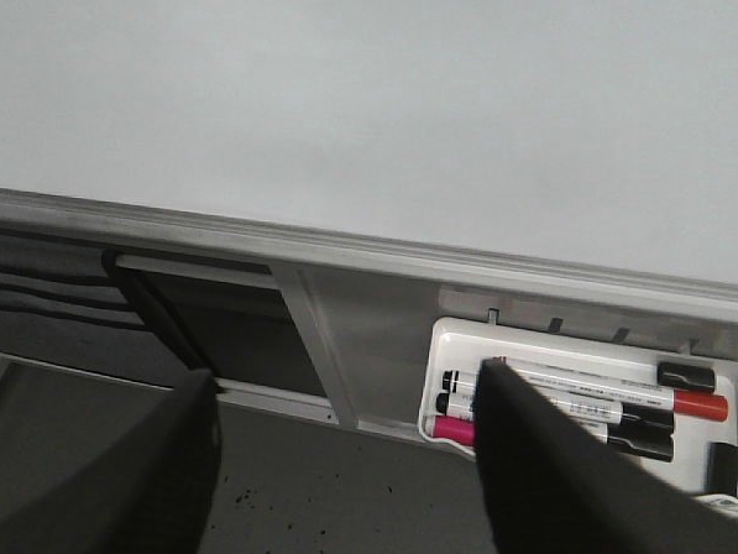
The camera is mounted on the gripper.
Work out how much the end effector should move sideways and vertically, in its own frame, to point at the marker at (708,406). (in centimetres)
23 to the right; 16 down
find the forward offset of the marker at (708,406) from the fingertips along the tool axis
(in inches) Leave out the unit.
9
